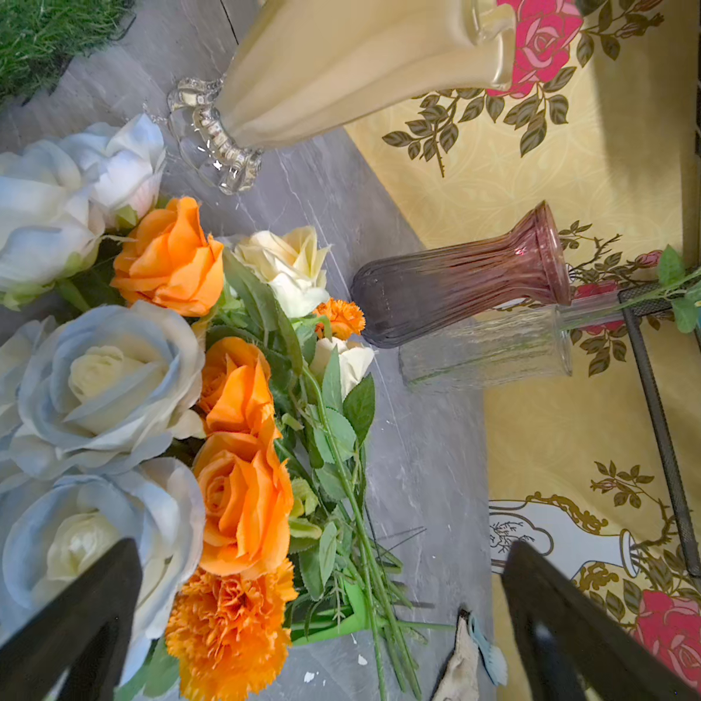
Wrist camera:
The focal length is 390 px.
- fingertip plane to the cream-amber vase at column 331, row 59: 21.9 centimetres
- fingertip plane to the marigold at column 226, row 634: 5.2 centimetres
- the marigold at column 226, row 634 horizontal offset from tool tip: left 4.6 centimetres
